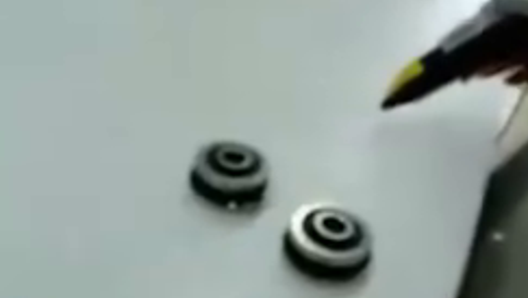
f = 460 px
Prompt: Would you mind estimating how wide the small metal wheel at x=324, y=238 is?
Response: 41 mm

